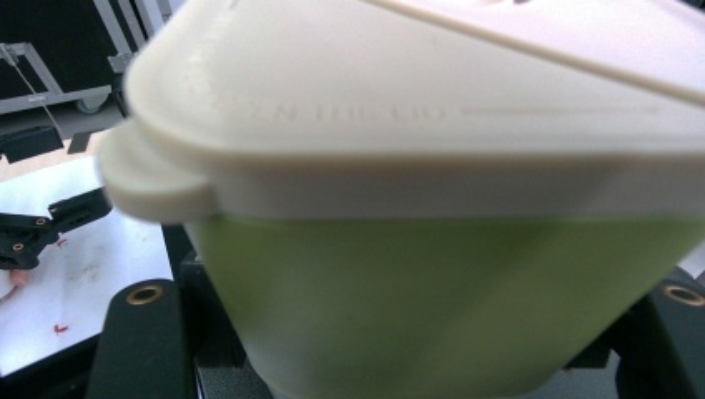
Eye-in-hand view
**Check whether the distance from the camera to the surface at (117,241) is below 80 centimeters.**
Yep

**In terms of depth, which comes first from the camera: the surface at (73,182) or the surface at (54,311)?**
surface at (54,311)

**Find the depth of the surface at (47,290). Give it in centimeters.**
31.3

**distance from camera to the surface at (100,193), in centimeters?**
27.7

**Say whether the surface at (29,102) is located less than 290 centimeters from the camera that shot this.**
Yep

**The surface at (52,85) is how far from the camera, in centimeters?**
138.6

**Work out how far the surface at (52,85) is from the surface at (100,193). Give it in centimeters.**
153.2

